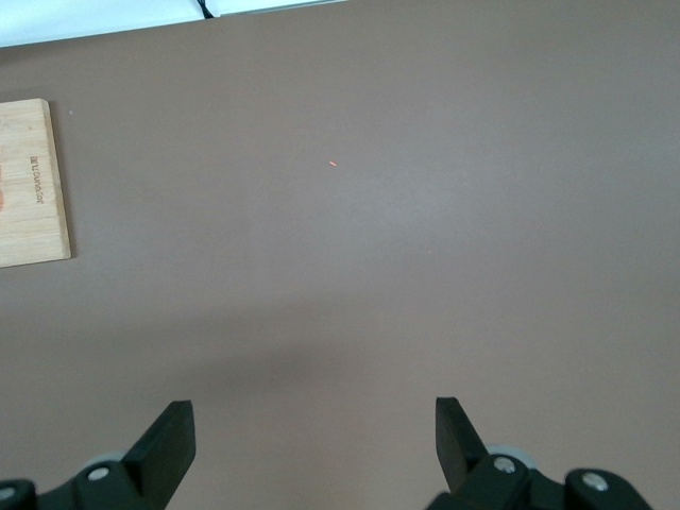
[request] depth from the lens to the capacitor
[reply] I can't spot any capacitor.
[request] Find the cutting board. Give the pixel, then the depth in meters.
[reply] (34, 184), 0.605 m
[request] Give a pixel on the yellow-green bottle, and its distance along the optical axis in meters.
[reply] This photo doesn't show any yellow-green bottle.
